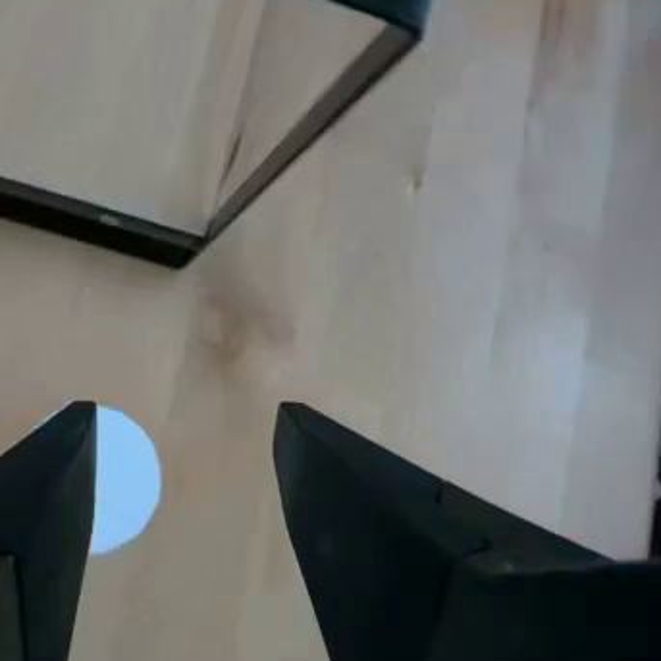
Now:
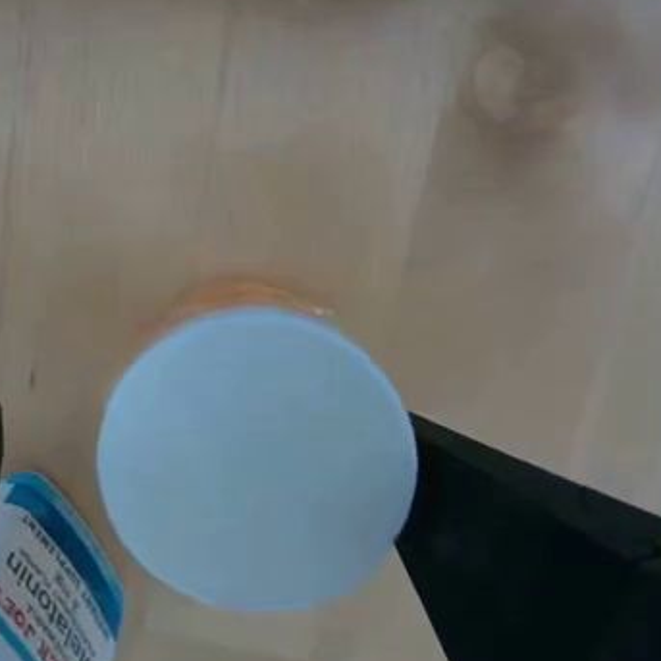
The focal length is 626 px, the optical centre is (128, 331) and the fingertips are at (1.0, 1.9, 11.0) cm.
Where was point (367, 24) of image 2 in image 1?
[150, 292]
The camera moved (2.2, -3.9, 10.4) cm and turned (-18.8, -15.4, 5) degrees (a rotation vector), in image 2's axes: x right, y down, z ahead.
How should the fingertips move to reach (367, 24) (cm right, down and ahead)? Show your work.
Same point in image 1: (150, 292)
Lens distortion: too large to triangulate
Depth by eye ≈ 13.4 cm
Right of the camera ≈ 5.2 cm
Down from the camera ≈ -6.7 cm
Offset = (right, down, depth) - fingertips = (5.2, -6.7, 13.4) - (1.0, 1.9, 11.0) = (4.2, -8.6, 2.4) cm
Is that point where the fingertips would close? no
